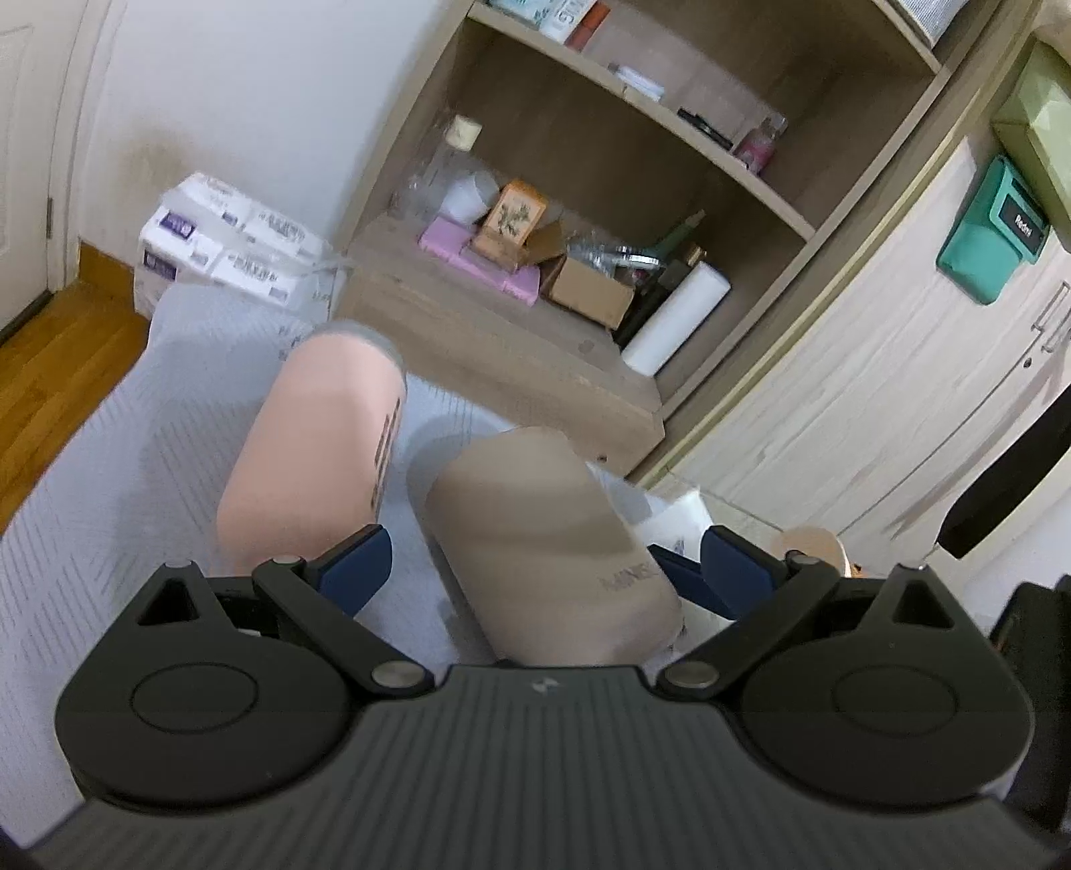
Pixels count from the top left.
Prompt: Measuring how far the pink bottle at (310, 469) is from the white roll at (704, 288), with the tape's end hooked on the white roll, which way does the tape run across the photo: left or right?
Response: left

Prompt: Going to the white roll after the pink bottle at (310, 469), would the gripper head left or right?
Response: right

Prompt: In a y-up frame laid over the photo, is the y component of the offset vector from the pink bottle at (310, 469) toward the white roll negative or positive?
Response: positive

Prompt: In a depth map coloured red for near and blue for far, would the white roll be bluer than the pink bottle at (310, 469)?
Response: yes

